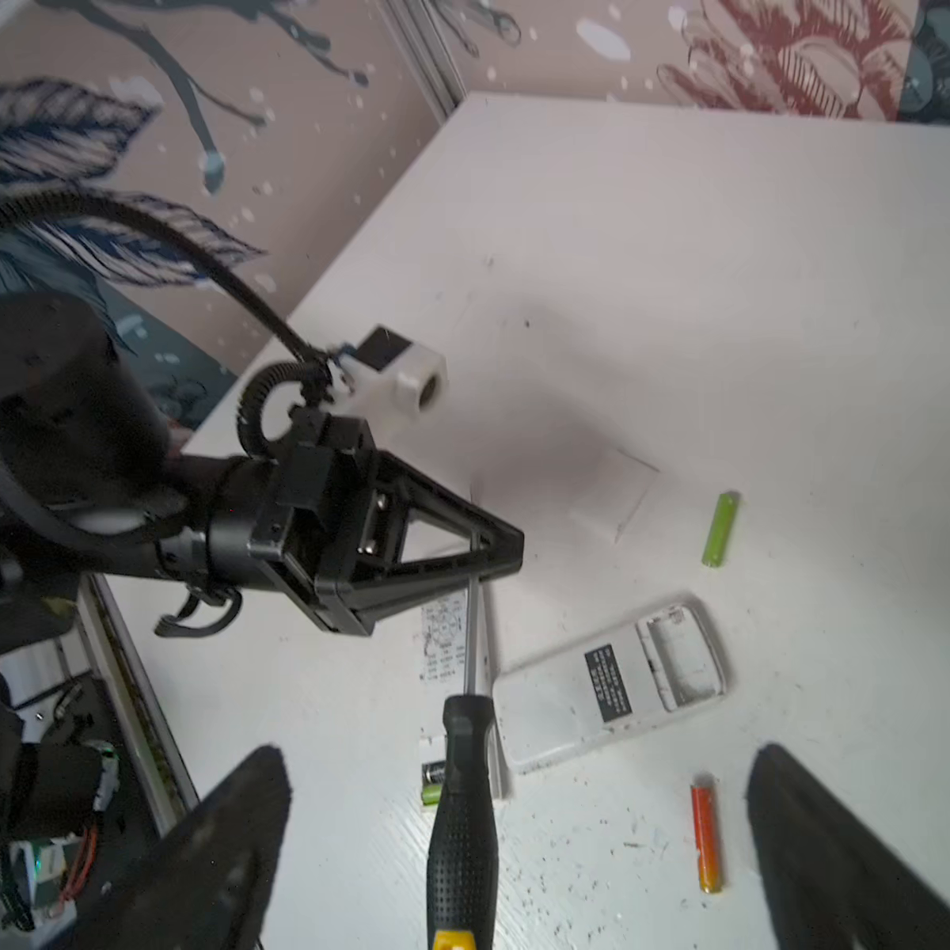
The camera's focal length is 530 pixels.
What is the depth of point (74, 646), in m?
0.546
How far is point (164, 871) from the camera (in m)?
0.066
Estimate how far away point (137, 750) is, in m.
0.451
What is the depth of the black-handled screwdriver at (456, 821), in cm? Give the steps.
True size ~ 2.2 cm
Edges: (434, 821), (494, 823)
Apparent size = sqrt((494 - 434)**2 + (823 - 821)**2) = 60 px
Depth = focal length * true size / apparent size = 530 * 2.2 / 60 = 19.4 cm
